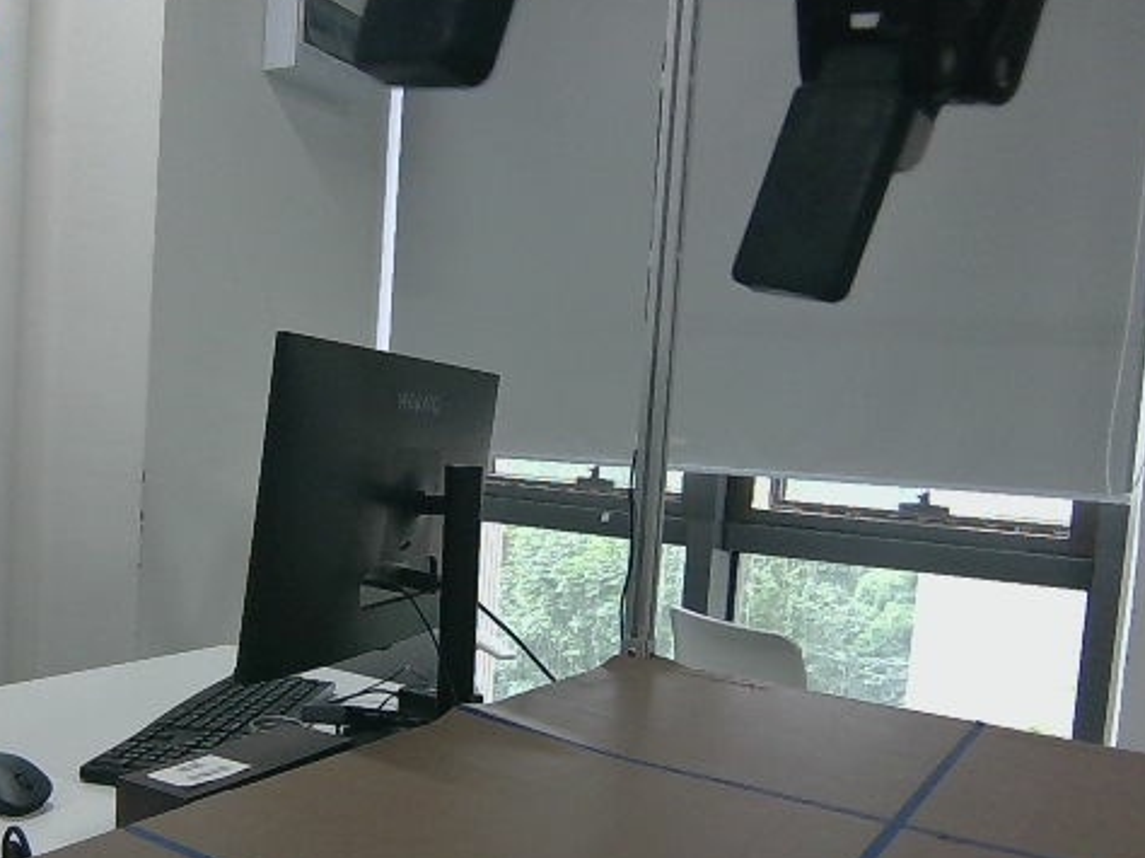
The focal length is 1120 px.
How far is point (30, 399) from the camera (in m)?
2.473
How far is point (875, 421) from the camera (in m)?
2.413
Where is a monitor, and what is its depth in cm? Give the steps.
Position in the image: (373, 467)
Opposite edges: (357, 655), (394, 353)
Span in pixels = √((394 − 357)² + (655 − 353)²) = 304 px
Actual span ≈ 31.4 cm
Depth = focal length × actual span ÷ span in pixels = 1120 × 31.4 ÷ 304 = 115.7 cm
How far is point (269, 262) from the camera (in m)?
2.591
